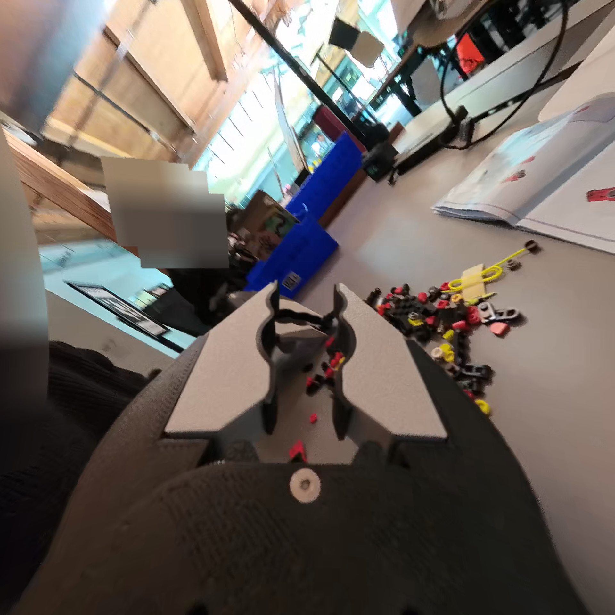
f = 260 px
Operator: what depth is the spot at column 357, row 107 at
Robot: 466.0 cm
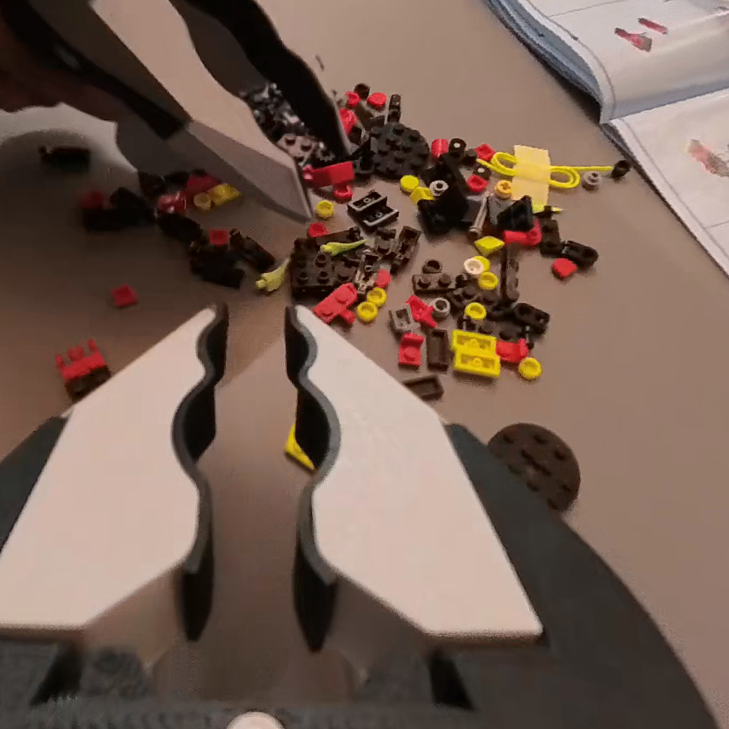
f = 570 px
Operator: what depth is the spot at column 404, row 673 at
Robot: 6.1 cm
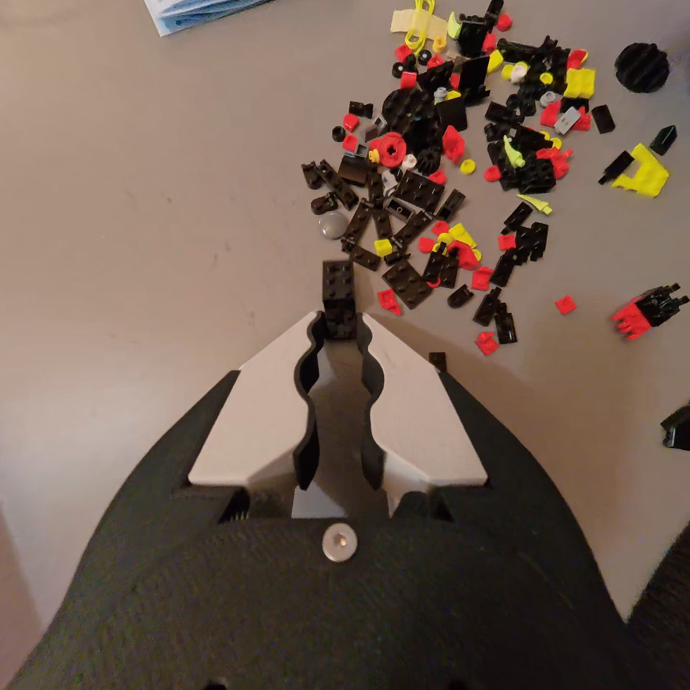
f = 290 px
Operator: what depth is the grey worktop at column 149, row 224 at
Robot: 15.7 cm
